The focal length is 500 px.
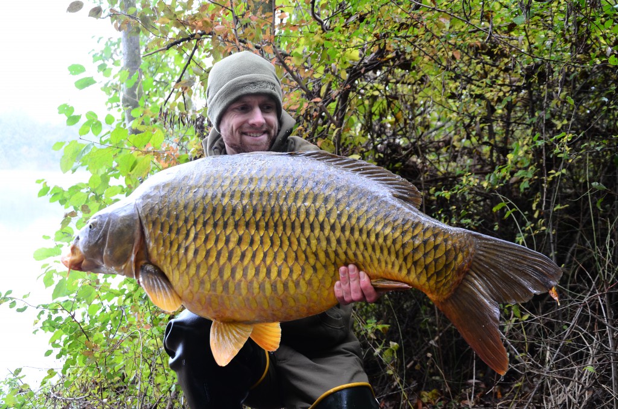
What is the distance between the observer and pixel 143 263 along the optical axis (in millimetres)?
1090

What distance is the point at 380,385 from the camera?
2.24m

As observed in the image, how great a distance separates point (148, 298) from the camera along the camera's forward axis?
215 cm

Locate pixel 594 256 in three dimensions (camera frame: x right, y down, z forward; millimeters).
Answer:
(1048, 190, 1842)

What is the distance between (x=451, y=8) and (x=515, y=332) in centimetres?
122

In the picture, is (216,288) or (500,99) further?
(500,99)

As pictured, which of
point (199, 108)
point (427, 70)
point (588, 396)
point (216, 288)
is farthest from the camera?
point (199, 108)

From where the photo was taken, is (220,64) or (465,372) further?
(465,372)

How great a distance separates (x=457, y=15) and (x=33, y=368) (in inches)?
87.4

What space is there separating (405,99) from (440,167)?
1.22ft

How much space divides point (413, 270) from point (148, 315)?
1.51 m

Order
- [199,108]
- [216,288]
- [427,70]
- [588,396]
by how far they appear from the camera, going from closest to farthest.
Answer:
[216,288] < [588,396] < [427,70] < [199,108]

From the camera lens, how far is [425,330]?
2.29 meters

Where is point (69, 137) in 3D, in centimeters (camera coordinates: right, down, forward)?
(-123, -34, 257)

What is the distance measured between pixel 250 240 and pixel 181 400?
1188 mm

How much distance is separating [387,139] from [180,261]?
150cm

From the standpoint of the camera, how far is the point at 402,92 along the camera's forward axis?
240cm

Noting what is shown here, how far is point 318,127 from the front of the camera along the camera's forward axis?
2.23m

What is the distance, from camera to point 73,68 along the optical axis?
85.8 inches

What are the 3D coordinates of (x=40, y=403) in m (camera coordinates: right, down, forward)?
(-1.06, 0.78, 1.97)

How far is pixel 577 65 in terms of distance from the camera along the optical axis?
5.64 ft

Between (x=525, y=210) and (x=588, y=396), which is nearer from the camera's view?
(x=588, y=396)

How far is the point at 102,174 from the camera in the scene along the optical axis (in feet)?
6.66
